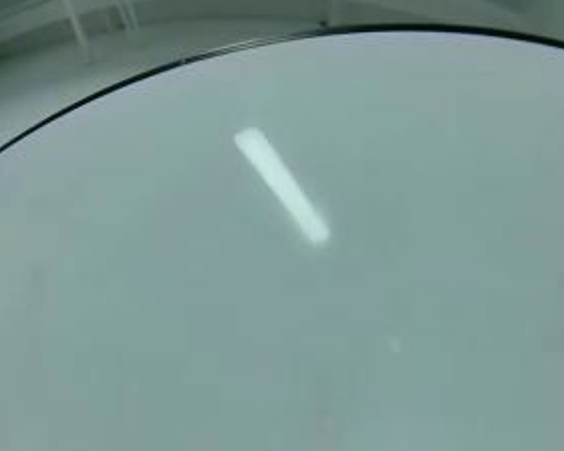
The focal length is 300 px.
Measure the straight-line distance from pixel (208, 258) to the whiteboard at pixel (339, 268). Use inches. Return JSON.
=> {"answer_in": 2.9}
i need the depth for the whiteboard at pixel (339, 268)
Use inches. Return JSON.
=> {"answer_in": 5.7}
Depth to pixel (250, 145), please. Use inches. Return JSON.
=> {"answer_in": 8.9}
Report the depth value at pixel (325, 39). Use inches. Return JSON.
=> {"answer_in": 12.6}
